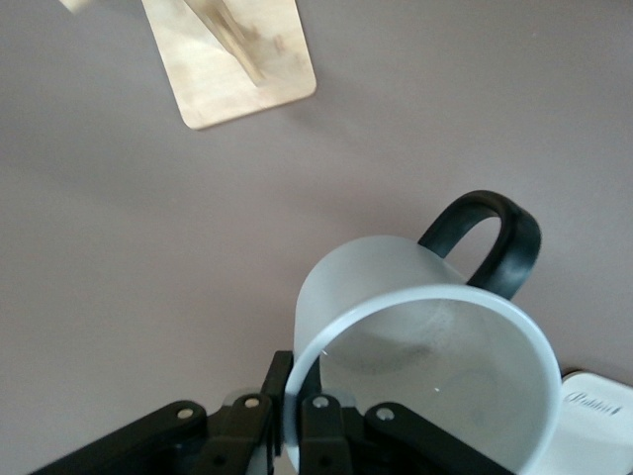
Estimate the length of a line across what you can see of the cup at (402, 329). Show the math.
Real span: about 8.6 cm
Edges: (295, 327), (541, 332)
Span in pixels = sqrt((541 - 295)^2 + (332 - 327)^2) = 246 px
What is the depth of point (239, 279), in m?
0.502
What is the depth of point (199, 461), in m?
0.085
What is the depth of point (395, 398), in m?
0.199
